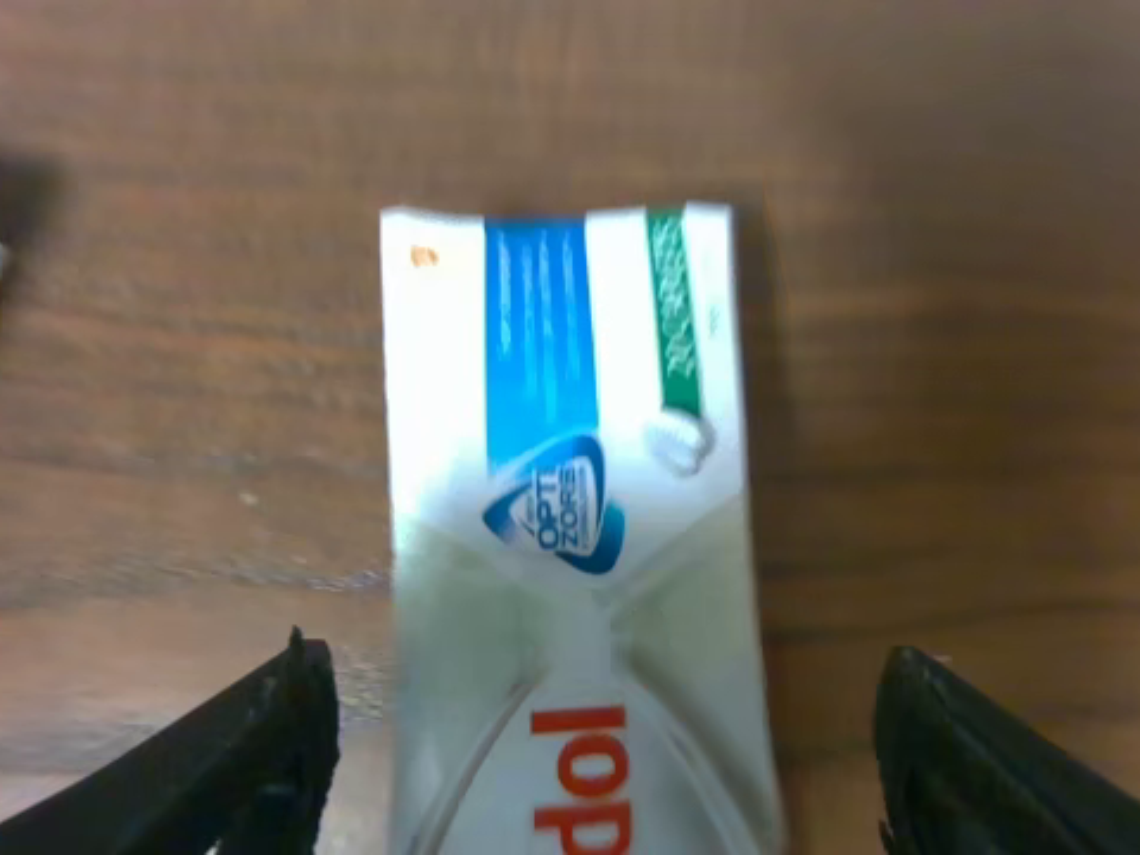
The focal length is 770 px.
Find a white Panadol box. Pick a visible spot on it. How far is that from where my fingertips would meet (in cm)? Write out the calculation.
Where the fingertips would meet: at (602, 707), depth ≈ 9.5 cm
White Panadol box: at (587, 723), depth ≈ 9.5 cm
Forward = object depth - fingertip depth = 9.5 - 9.5 = 0.0 cm
Right of the fingertips ≈ -0.2 cm
Down from the fingertips ≈ 0.2 cm
Total distance = sqrt(forward^2 + right^2 + down^2) = sqrt(0.0^2 + (-0.2)^2 + 0.2^2) = 0.3 cm
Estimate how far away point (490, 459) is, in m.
0.104
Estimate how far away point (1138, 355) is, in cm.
13.4
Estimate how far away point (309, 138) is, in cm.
14.0
